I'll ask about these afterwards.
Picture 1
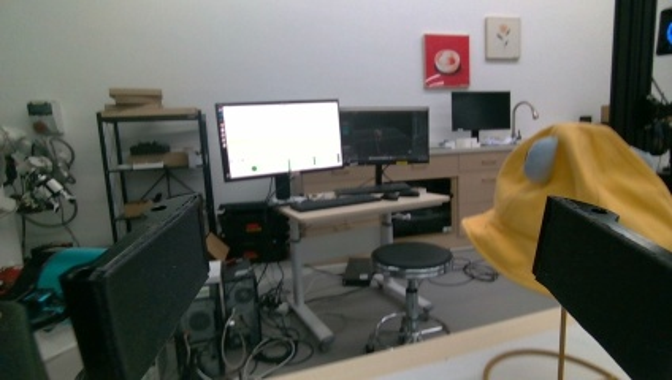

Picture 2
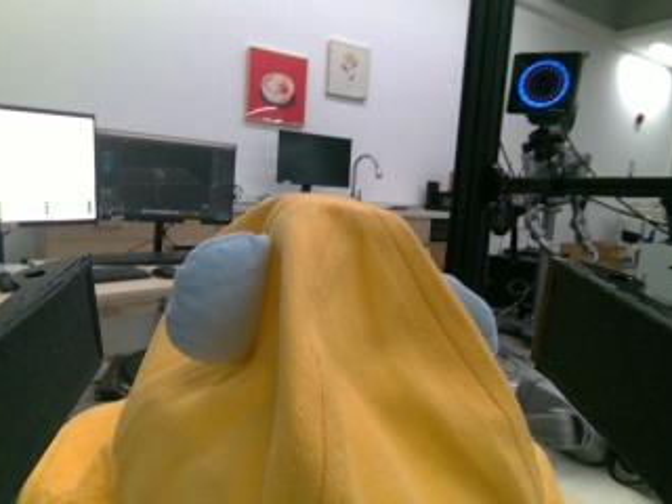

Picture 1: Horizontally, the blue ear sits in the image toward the right.
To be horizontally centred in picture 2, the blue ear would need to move right.
